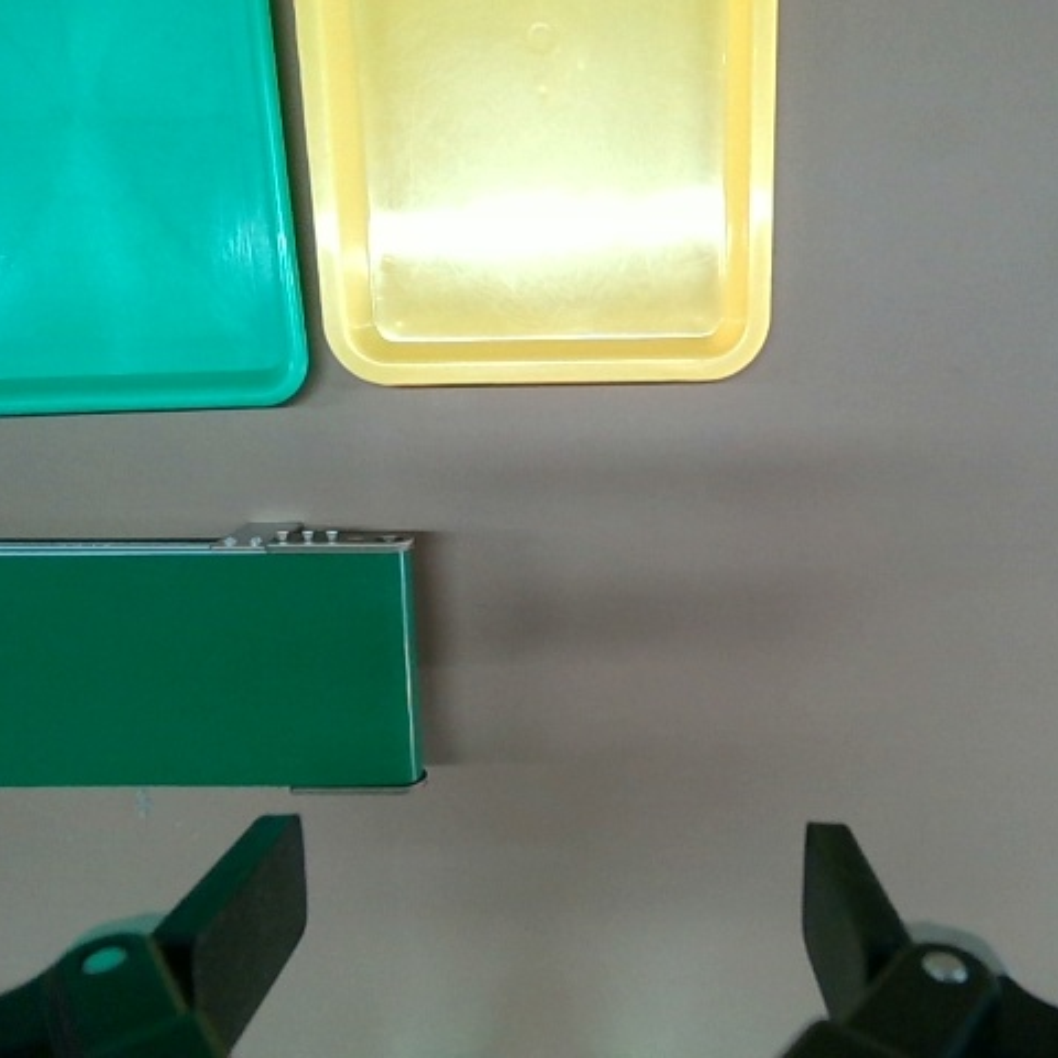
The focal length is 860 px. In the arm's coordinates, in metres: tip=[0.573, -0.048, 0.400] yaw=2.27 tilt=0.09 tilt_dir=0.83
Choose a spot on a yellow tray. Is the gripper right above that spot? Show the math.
Yellow tray: pixel (541, 175)
Spot straight below the gripper: (588, 501)
Offset right in the picture ≈ -0.025 m
Offset up in the picture ≈ 0.199 m
Picture right, in the arm's axes = (cos(yaw), sin(yaw)) = (cos(2.27), sin(2.27)) = (-0.644, 0.765)
Picture up, in the arm's axes = (-sin(yaw), cos(yaw)) = (-0.765, -0.644)
Move = offset right × picture right + offset up × picture up = -0.025 × (-0.644, 0.765) + 0.199 × (-0.765, -0.644) = (-0.136, -0.147) m
New position = tip + move = (0.573, -0.048) + (-0.136, -0.147) = (0.437, -0.195) m
Distance to move = √((-0.136)² + (-0.147)²) = 0.200 m
Lined up (within 0.02 m)? 0.200 ≥ 0.02, so no
